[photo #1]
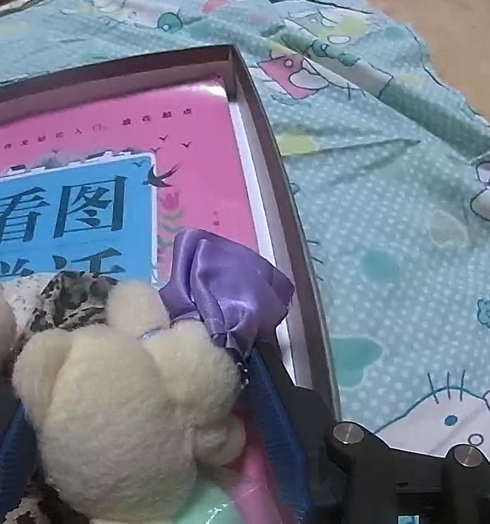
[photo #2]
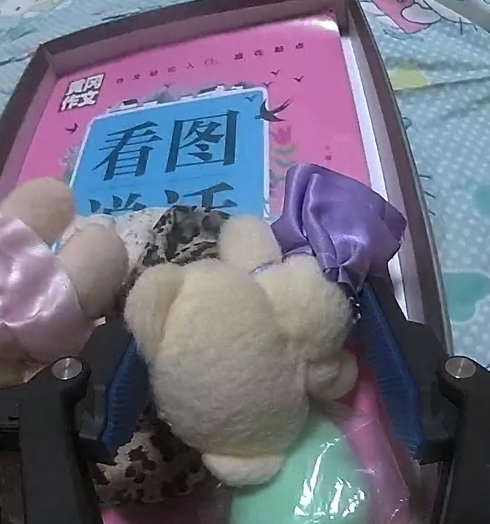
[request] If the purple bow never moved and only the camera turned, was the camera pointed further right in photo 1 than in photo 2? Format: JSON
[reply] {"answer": "yes"}
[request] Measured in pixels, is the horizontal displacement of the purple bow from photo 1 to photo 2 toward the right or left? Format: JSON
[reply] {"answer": "right"}
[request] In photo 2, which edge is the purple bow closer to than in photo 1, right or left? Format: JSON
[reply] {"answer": "right"}
